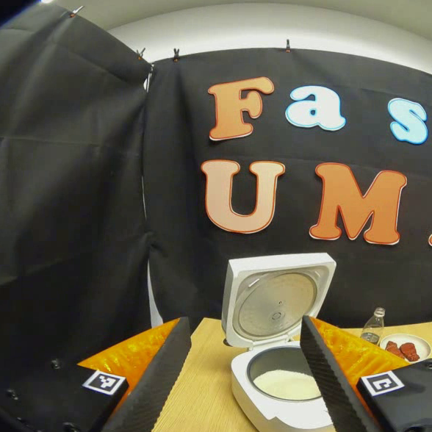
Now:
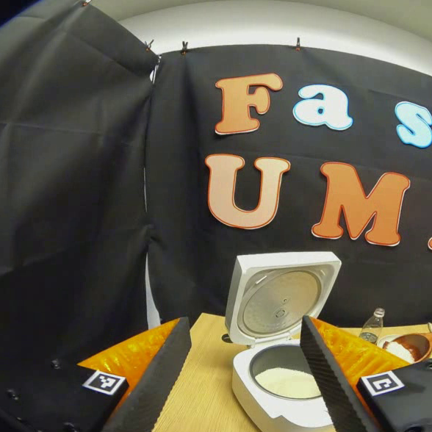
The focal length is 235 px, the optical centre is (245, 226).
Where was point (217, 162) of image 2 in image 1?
[213, 167]
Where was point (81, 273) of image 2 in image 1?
[83, 281]
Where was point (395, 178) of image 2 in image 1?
[391, 176]
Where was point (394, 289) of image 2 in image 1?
[395, 287]
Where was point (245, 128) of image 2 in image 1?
[238, 133]
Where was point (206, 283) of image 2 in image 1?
[208, 289]
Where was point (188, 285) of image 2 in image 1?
[190, 290]
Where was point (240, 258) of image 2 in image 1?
[232, 262]
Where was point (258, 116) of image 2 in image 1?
[252, 120]
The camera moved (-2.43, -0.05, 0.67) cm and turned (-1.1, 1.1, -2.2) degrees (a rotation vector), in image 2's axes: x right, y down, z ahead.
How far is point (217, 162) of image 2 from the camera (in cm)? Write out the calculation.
Same point in image 1: (213, 167)
Lens distortion: too large to triangulate
Depth ≈ 88.7 cm
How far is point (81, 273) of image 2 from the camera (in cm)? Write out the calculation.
Same point in image 1: (83, 281)
Lens distortion: too large to triangulate
Depth ≈ 60.7 cm
